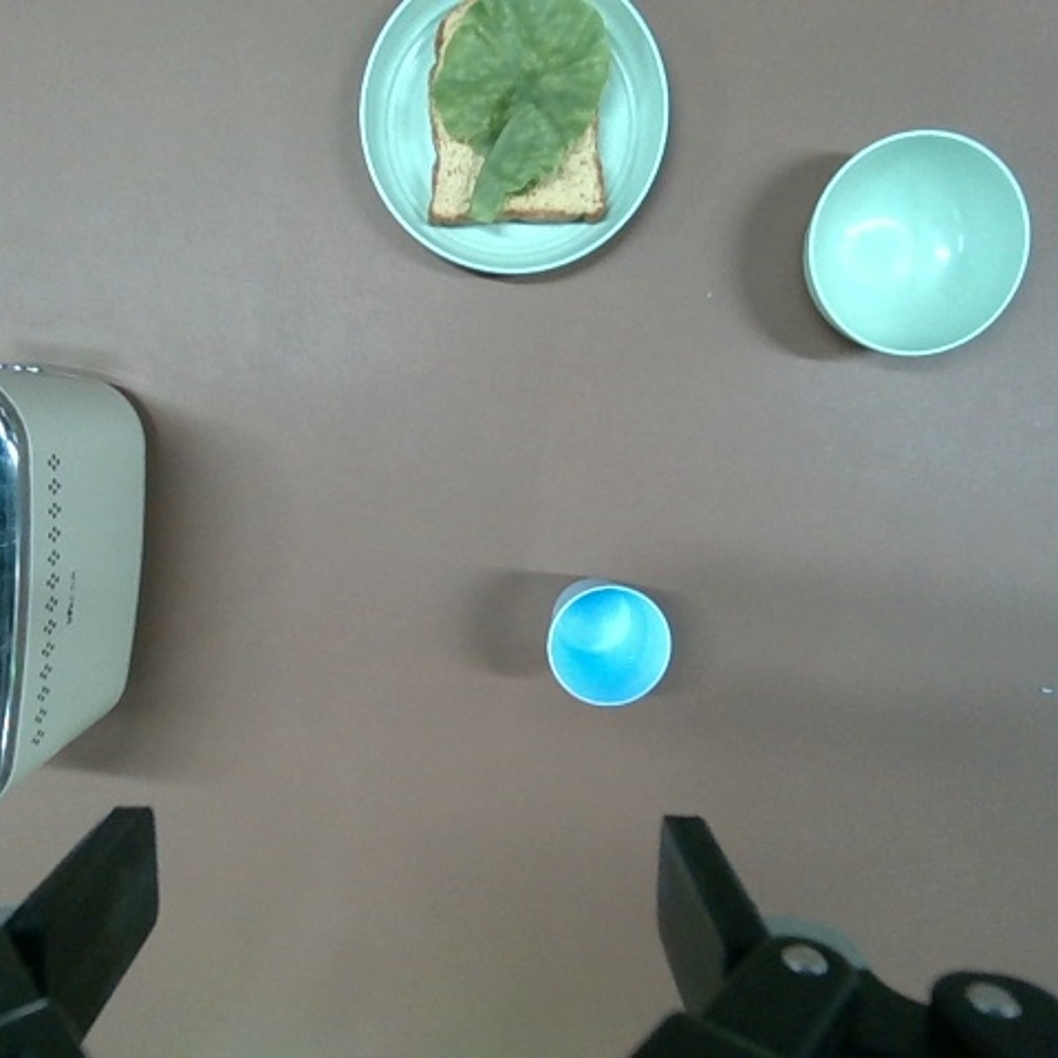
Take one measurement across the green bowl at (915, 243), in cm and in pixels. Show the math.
Actual size ≈ 13.7 cm
Edges: (916, 131), (916, 355)
Size in the image = 355 − 131 = 224 px
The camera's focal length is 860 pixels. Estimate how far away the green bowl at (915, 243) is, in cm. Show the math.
Depth = focal length × actual size ÷ size in the image = 860 × 13.7 ÷ 224 = 52.6 cm
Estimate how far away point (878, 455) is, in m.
0.60
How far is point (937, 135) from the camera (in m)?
0.52
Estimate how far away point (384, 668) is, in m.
0.63
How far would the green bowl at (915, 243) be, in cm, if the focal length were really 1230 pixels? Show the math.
Depth = focal length × actual size ÷ size in the image = 1230 × 13.7 ÷ 224 = 75.2 cm
